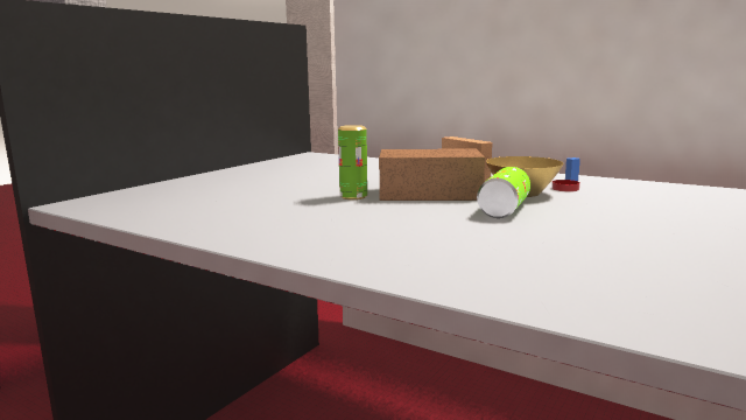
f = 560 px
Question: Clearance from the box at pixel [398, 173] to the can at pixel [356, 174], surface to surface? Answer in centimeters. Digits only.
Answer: 2.3

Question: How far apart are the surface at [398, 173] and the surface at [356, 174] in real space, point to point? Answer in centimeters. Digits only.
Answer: 7.7

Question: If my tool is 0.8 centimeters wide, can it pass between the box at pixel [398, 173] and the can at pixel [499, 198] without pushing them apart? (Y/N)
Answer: Y

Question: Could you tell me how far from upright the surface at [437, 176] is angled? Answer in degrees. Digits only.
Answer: 0

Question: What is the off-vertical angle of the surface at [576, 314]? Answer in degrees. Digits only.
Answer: 90

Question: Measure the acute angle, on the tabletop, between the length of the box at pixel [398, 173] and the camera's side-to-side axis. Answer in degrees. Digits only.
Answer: 3

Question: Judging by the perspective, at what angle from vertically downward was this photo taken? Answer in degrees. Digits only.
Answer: 76

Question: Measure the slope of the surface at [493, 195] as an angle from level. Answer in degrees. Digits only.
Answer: 90

